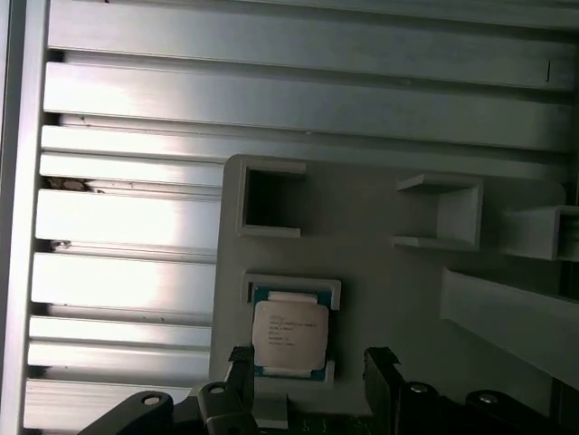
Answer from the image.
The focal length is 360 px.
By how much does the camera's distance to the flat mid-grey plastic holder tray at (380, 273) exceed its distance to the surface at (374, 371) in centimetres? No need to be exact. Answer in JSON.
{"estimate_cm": 9}
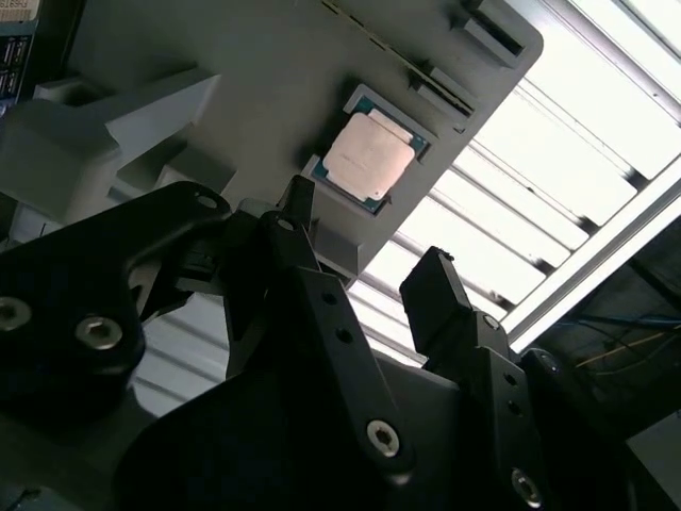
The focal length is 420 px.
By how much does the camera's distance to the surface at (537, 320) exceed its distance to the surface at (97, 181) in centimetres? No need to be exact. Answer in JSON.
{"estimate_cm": 20}
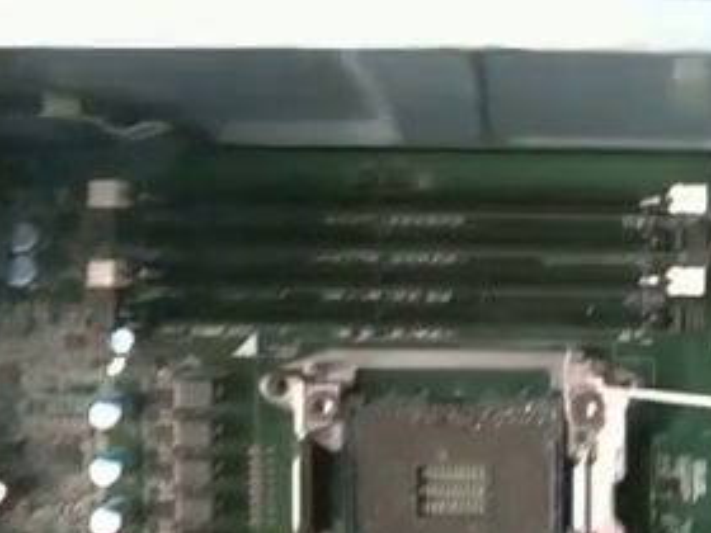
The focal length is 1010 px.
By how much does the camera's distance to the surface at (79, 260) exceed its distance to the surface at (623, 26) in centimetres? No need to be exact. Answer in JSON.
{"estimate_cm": 17}
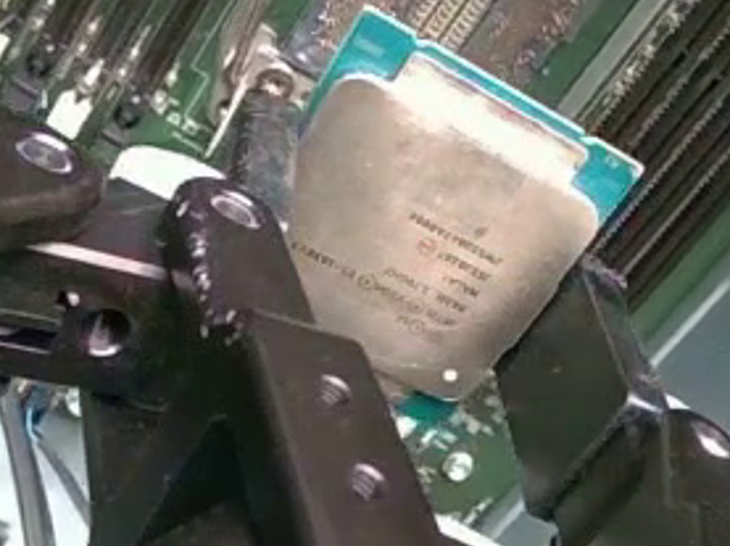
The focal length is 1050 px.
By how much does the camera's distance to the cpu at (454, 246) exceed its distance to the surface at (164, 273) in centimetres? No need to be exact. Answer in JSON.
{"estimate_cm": 4}
